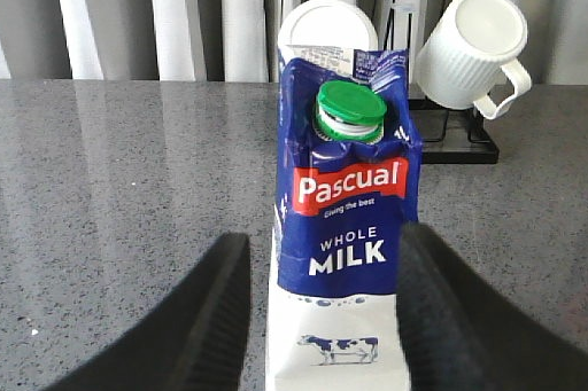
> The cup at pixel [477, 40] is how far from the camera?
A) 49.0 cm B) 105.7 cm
A)
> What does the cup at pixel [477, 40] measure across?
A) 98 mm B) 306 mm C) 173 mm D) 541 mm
A)
